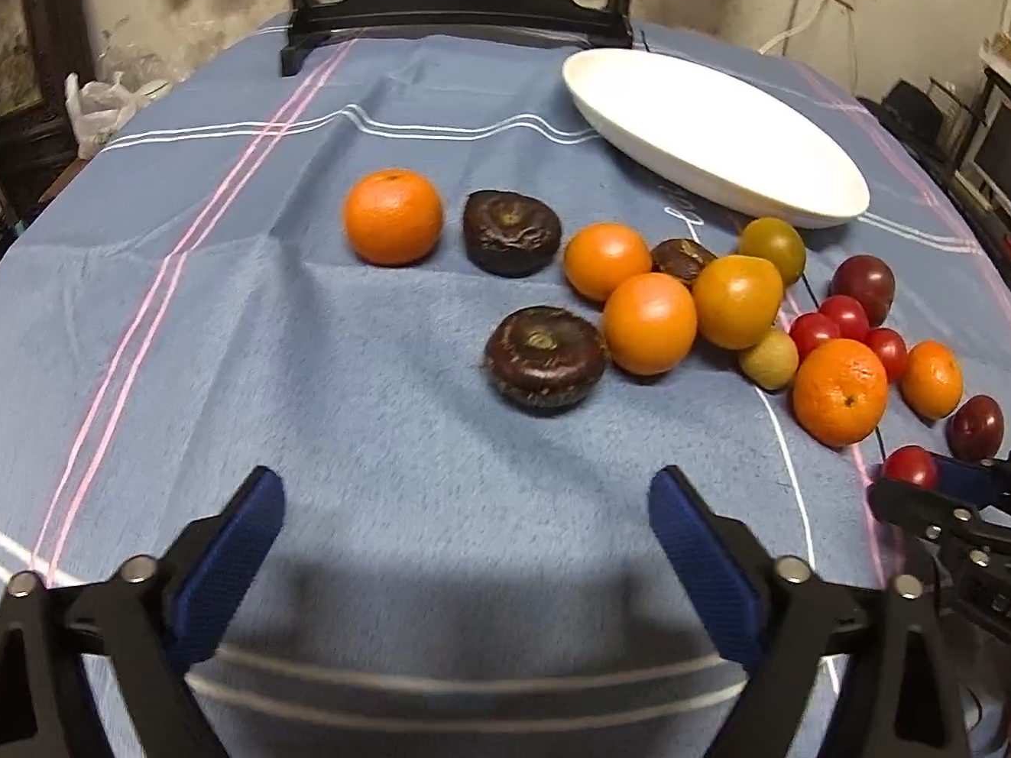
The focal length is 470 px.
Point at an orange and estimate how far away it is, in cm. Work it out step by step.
Location: (393, 216)
Edges: (342, 218), (444, 218)
Apparent size = 444 − 342 = 102 px
Actual size ≈ 4.4 cm
Depth = focal length × actual size / apparent size = 470 × 4.4 / 102 = 20.3 cm
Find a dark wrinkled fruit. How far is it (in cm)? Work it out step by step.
Location: (545, 357)
Edges: (497, 327), (591, 391)
Apparent size = √((591 − 497)² + (391 − 327)²) = 114 px
Actual size ≈ 4.0 cm
Depth = focal length × actual size / apparent size = 470 × 4.0 / 114 = 16.5 cm
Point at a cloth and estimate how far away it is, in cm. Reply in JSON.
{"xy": [243, 337], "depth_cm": 17.2}
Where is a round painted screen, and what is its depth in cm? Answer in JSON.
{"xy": [464, 5], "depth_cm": 39.8}
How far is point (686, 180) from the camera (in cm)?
23.1
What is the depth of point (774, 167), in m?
0.292
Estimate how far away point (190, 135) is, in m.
0.291
